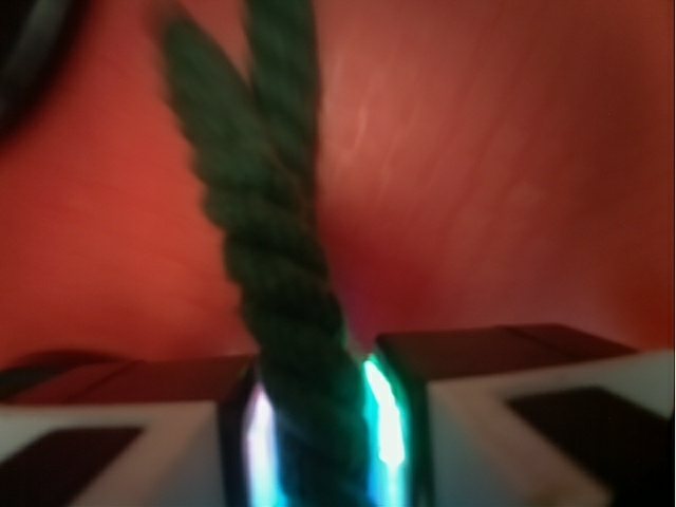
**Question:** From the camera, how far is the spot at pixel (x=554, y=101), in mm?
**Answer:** 77

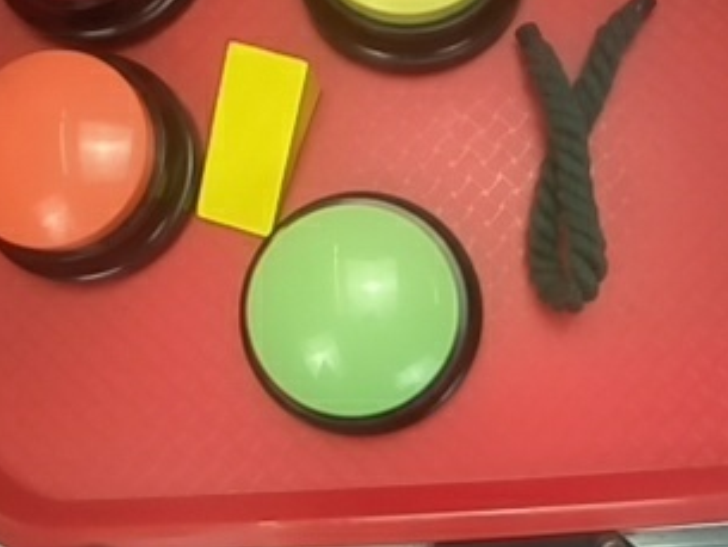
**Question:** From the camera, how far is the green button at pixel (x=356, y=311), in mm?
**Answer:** 268

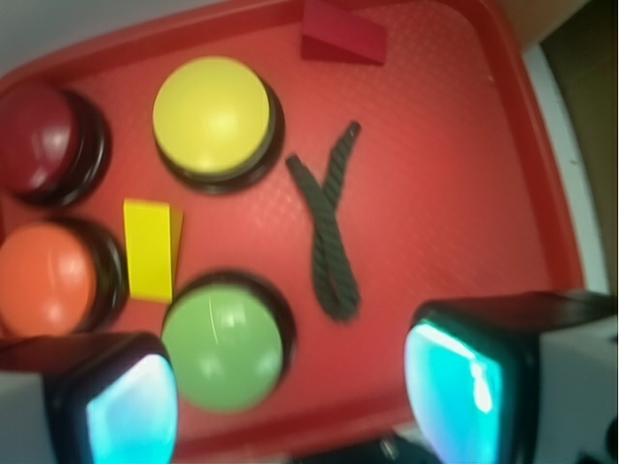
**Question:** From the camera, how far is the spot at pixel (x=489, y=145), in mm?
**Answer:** 222

